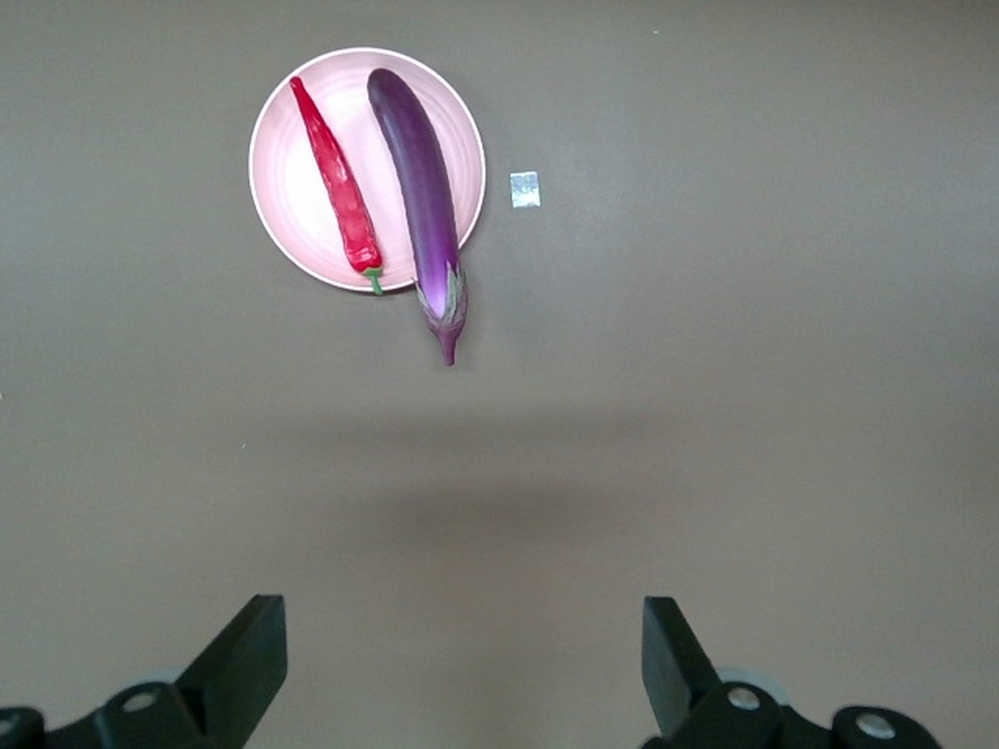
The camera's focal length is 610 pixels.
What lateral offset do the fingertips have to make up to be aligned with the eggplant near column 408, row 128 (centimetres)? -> 6 centimetres to the left
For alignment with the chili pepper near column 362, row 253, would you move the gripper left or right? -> left
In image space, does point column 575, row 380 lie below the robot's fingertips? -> no
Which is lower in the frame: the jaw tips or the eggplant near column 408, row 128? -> the jaw tips
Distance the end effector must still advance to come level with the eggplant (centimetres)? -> 32 centimetres
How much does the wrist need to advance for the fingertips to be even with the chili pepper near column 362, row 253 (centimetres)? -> 36 centimetres
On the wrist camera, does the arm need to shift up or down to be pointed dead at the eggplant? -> up
